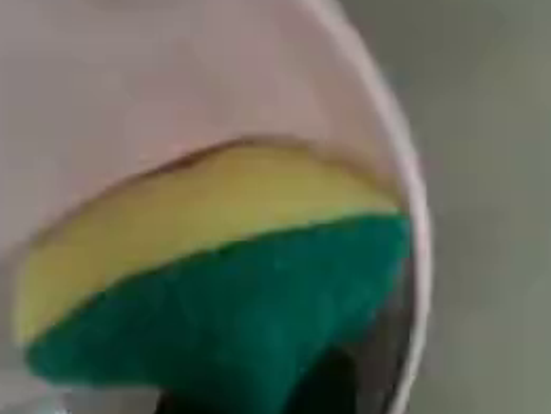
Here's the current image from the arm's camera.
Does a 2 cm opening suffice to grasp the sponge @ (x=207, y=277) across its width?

no

